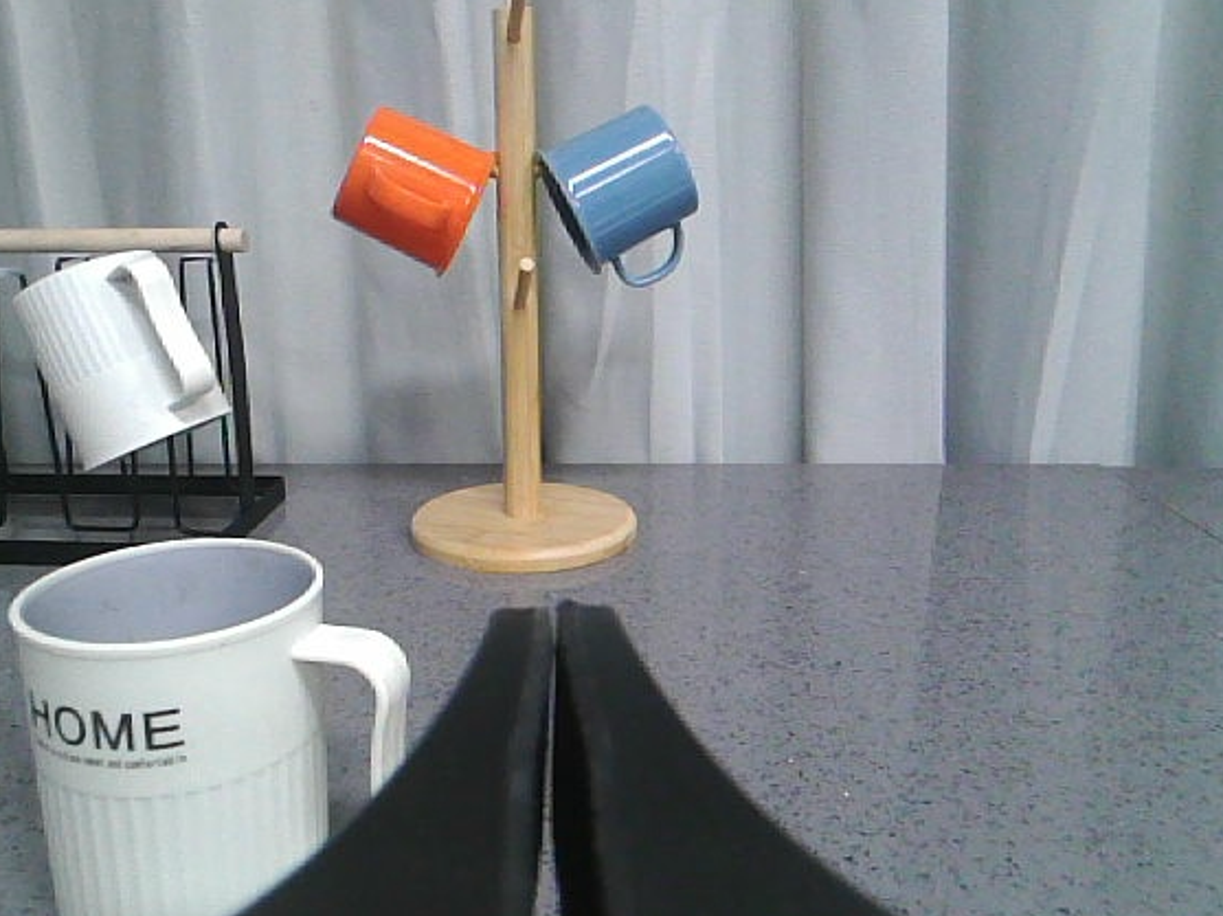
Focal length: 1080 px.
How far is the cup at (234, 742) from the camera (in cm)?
27.7
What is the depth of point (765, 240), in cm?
77.2
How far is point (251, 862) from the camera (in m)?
0.292
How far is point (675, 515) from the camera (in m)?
0.674
